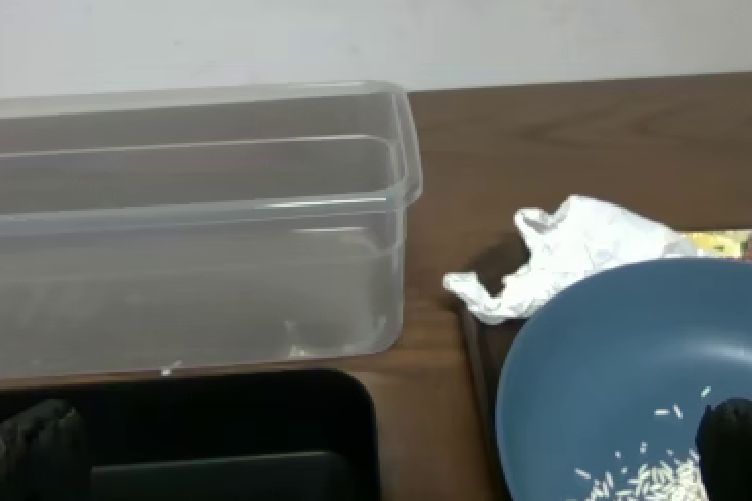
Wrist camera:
the dark-blue bowl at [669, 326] depth along approach from fingertips (m) ... 0.183
the dark-blue bowl L-R distance from jaws (m; use signs: + is right) ... 0.130
